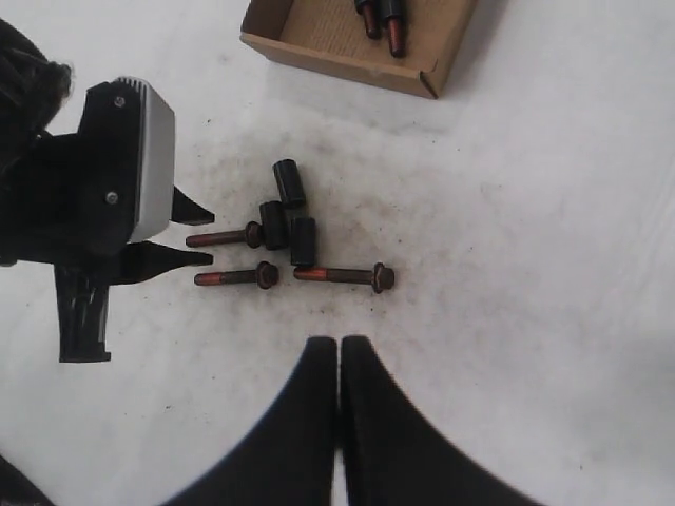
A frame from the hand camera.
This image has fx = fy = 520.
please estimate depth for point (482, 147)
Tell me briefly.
Point (482, 147) sits about 13.3 in away.

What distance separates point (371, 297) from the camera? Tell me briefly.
I'd say 13.8 in.

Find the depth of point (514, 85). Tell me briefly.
13.2 in.

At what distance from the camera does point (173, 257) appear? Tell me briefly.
The camera is 13.0 in from point (173, 257).

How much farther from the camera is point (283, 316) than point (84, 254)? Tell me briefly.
Roughly 4.0 in farther from the camera.

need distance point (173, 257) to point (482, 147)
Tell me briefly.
About 8.3 in.

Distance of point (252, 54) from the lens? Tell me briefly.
The camera is 16.9 in from point (252, 54).

